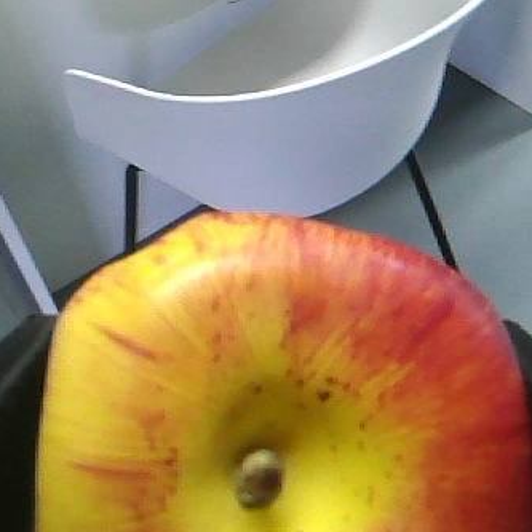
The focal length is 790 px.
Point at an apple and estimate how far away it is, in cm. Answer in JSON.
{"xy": [286, 398], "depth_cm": 9.6}
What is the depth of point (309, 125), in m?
0.815
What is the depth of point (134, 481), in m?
0.090
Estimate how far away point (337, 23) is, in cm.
124.4
